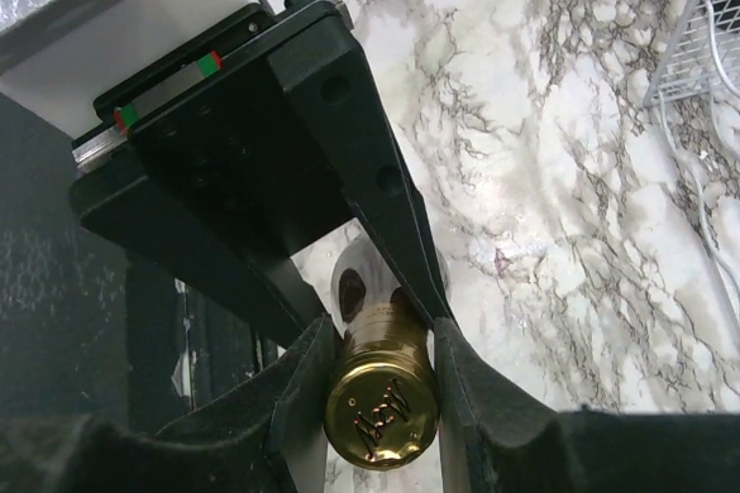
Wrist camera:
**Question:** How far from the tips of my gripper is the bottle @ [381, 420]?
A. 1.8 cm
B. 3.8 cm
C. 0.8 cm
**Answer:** B. 3.8 cm

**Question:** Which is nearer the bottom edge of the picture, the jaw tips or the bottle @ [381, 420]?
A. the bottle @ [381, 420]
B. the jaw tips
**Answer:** A. the bottle @ [381, 420]

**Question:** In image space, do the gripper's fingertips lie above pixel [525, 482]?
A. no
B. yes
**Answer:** B. yes

